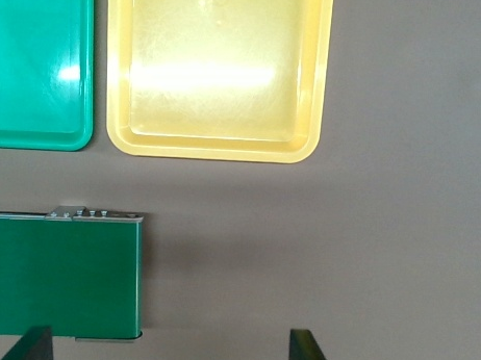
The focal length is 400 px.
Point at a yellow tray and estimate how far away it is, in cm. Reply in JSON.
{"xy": [221, 23], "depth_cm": 50.2}
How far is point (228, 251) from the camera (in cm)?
55.6
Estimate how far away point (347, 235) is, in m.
0.555
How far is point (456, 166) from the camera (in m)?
0.540
